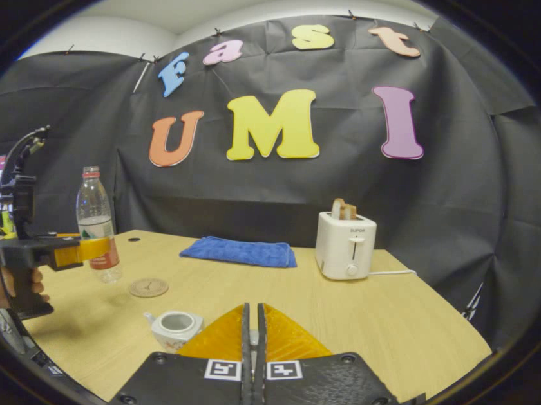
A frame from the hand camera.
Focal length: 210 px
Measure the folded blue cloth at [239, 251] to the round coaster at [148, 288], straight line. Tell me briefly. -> My estimate is 310 millimetres.
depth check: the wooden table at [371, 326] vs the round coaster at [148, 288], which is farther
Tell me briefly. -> The round coaster sits farther back.
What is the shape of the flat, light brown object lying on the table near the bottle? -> It is a flat, round disc.
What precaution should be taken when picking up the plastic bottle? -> It should be gripped gently around its body and kept upright so that it is neither crushed nor tipped over.
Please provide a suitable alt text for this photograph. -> A robotic gripper faces a tabletop holding several household items, with colourful letters on a black backdrop behind it.
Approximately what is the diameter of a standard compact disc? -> About 12 centimetres
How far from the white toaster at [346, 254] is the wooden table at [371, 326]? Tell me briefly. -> 207 millimetres
